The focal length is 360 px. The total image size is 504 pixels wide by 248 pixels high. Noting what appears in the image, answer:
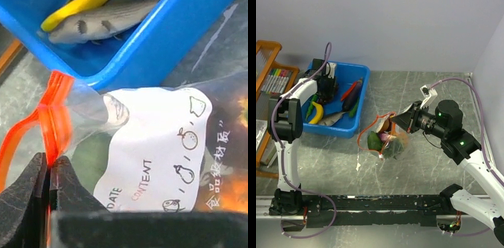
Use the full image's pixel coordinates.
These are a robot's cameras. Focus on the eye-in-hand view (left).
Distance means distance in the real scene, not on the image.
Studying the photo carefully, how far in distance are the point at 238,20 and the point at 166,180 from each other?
369 millimetres

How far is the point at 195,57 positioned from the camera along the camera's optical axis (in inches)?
18.44

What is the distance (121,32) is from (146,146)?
40.1 centimetres

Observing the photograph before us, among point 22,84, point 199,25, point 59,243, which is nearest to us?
point 59,243

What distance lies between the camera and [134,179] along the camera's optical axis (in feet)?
0.452

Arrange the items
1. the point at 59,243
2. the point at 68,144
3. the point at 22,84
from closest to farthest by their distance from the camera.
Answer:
the point at 59,243 → the point at 68,144 → the point at 22,84

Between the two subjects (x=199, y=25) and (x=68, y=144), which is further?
(x=199, y=25)

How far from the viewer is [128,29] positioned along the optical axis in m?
0.519

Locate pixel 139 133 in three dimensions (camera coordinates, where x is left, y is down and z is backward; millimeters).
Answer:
(-5, 4, -142)

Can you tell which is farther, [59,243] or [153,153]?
[153,153]

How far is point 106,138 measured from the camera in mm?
136

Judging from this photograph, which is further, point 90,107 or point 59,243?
point 90,107

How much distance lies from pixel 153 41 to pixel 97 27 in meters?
0.152

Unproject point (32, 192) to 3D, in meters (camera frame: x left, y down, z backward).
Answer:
(0.027, 0.020, -0.103)

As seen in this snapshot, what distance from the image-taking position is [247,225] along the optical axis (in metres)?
0.039

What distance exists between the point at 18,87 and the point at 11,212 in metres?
0.540

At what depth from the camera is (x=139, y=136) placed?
14.2 cm

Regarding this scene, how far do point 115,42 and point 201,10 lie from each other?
0.147 meters

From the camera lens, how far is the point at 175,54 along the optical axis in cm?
43.8

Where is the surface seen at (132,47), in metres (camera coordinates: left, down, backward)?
(-0.007, -0.075, -0.358)

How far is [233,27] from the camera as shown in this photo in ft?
1.510

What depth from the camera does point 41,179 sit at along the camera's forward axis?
4.67 inches
